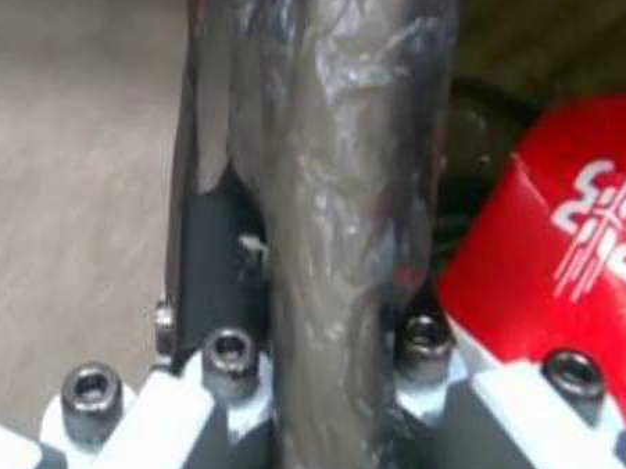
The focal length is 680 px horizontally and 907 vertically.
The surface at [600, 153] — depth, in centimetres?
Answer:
19.1 cm
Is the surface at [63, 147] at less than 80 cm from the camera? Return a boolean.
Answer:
true
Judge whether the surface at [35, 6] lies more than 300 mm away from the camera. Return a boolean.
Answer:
true
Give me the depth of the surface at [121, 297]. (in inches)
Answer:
15.3 in
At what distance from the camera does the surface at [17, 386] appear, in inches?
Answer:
13.8 in
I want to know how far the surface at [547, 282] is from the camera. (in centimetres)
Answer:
18.3 cm
